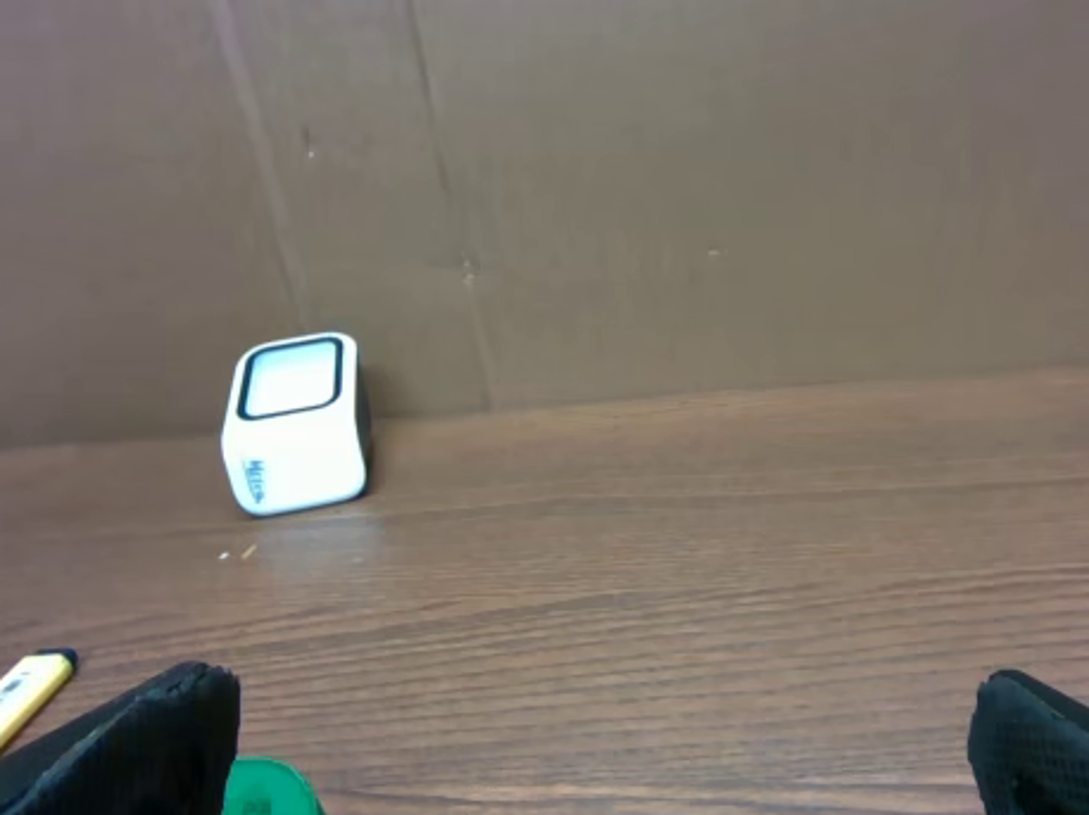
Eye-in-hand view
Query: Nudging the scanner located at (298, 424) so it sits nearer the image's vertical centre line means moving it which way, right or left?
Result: Right
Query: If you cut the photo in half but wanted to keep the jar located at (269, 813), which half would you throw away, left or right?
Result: Right
